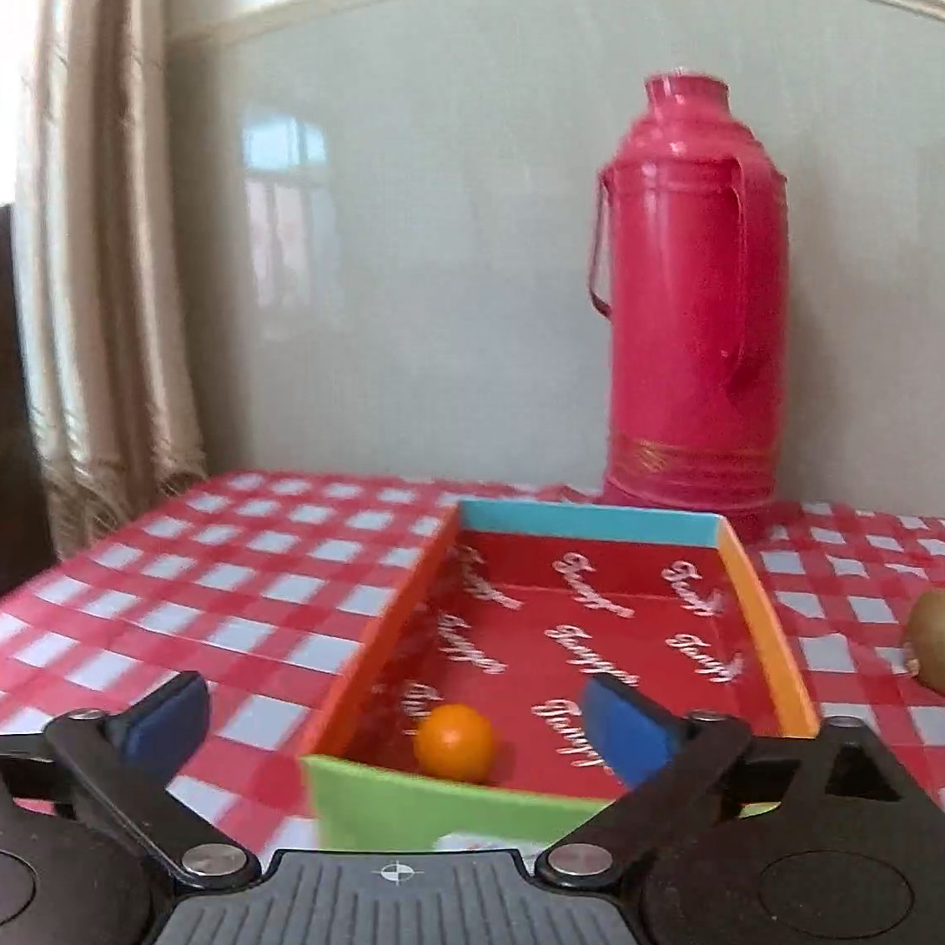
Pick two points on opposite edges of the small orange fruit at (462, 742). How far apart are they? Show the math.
True size ~ 3.2 cm
Endpoints: (413, 739), (494, 745)
Apparent size = sqrt((494 - 413)**2 + (745 - 739)**2) = 81 px
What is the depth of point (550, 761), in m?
0.25
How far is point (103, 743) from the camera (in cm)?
8.4
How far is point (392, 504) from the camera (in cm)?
55.1
